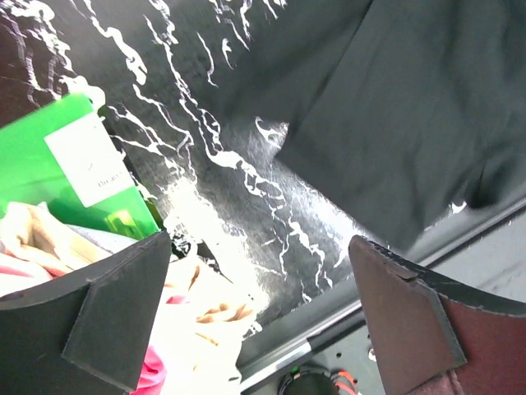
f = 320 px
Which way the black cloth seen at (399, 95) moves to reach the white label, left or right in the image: left.
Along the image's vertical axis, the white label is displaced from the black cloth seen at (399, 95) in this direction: down.
